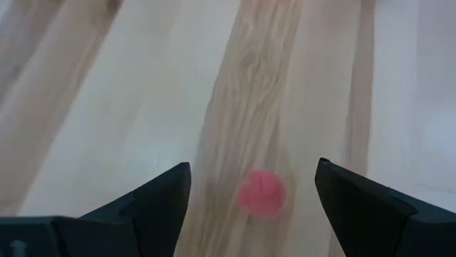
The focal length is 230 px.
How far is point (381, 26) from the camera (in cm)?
17.3
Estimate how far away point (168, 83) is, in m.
0.157
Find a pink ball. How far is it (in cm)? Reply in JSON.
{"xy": [261, 196], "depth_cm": 13.8}
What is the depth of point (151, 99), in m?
0.154
